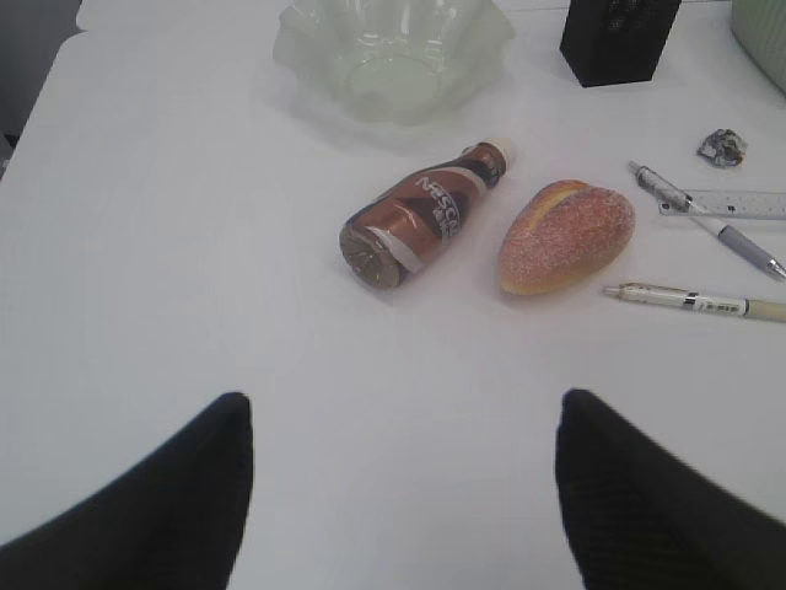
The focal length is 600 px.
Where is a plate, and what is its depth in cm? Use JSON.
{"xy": [394, 55], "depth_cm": 62.2}
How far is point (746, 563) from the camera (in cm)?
6.5
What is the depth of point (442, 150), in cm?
53.5
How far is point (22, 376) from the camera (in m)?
0.398
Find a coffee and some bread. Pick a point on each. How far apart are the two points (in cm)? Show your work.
Coffee: at (418, 221), depth ≈ 40.8 cm
Bread: at (566, 237), depth ≈ 39.5 cm
Gap across the image ≈ 9.7 cm
Depth gap = 40.8 − 39.5 = 1.3 cm
Straight-line distance = √(gap across the image² + depth gap²) = √(9.7² + 1.3²) = 9.8 cm
